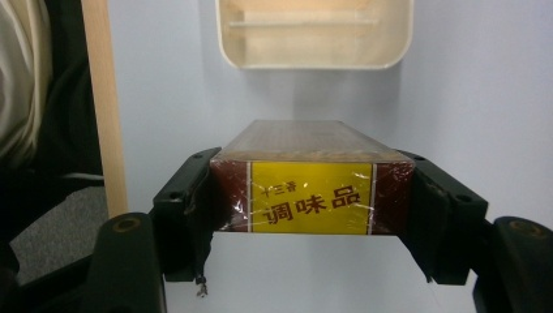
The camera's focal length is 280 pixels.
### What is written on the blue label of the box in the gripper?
The label is yellow, not blue; it reads 调味品.

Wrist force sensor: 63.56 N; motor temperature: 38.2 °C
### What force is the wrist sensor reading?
63.56 N

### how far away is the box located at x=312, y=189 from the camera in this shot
7.2 centimetres.

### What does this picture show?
A black robot gripper holds a small plastic-wrapped box with Chinese writing above a pale tabletop, with a cream tray nearby.

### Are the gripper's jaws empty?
No, they're holding something.

